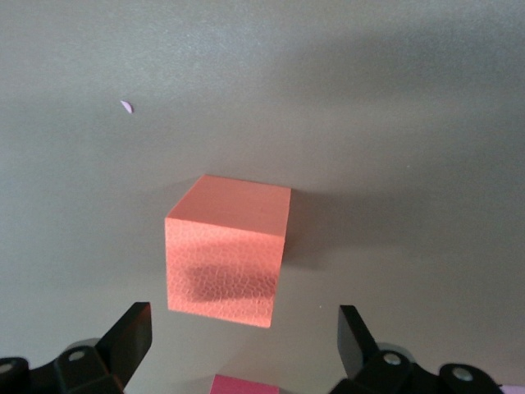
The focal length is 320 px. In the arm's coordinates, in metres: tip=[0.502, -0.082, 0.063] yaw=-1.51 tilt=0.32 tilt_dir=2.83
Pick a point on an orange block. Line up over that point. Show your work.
Orange block: at (226, 227)
Spot straight below the gripper: (245, 320)
Offset right in the image: about -0.006 m
Offset up in the image: about 0.053 m
Image right, in the arm's axes = (cos(yaw), sin(yaw)) = (cos(-1.51), sin(-1.51)) = (0.061, -0.998)
Image up, in the arm's axes = (-sin(yaw), cos(yaw)) = (0.998, 0.061)
Move = offset right * image right + offset up * image up = -0.006 * (0.061, -0.998) + 0.053 * (0.998, 0.061) = (0.053, 0.009) m
New position = tip + move = (0.502, -0.082) + (0.053, 0.009) = (0.555, -0.073) m
Distance to move = sqrt(0.053^2 + 0.009^2) = 0.054 m
Already lined up (within 0.02 m)? 0.054 >= 0.02, so no
